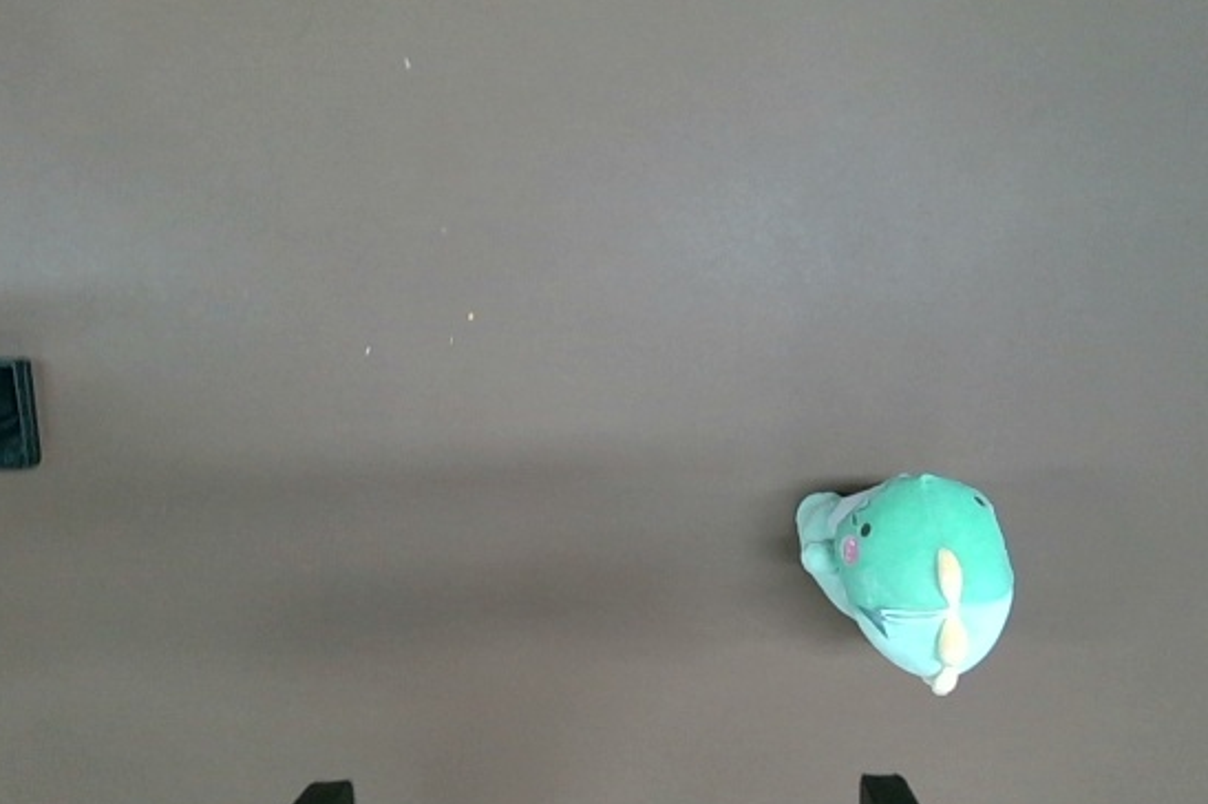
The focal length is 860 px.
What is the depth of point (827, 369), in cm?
62.6
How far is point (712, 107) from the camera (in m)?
0.595
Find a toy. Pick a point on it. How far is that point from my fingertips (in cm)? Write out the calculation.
Where the fingertips would meet: at (609, 794), depth ≈ 16.4 cm
Toy: at (908, 555), depth ≈ 46.9 cm
Forward = object depth - fingertip depth = 46.9 - 16.4 = 30.5 cm
Right of the fingertips ≈ 14.4 cm
Down from the fingertips ≈ -2.0 cm
Straight-line distance = √(forward² + right² + down²) = √(30.5² + 14.4² + (-2.0)²) = 33.8 cm
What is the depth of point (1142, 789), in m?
0.680
